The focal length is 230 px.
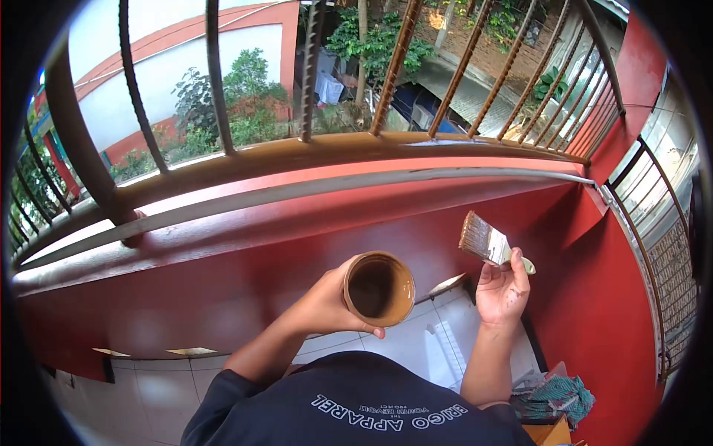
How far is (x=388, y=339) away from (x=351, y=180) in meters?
1.34

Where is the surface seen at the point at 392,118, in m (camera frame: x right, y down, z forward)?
(1.122, -3.495, 6.693)

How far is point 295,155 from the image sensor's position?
0.27 m

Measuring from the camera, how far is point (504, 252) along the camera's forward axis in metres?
0.27

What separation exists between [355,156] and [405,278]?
169 millimetres

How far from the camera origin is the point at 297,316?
0.27m

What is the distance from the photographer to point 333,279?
0.906 ft

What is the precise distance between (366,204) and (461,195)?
0.661ft

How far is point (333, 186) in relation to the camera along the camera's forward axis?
1.055 ft

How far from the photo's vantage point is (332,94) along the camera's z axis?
6.25 meters

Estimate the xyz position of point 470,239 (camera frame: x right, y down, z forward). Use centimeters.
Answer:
(13.8, 1.4, 25.8)

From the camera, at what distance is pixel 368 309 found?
0.32m

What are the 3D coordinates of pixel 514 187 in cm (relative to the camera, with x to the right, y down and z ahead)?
(40.3, -10.3, 48.1)

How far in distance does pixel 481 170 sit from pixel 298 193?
0.37 m

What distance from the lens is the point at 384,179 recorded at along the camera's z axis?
1.117 ft

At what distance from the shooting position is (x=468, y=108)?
495.2 centimetres

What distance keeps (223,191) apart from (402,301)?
0.29m

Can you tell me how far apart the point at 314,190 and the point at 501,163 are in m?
0.44
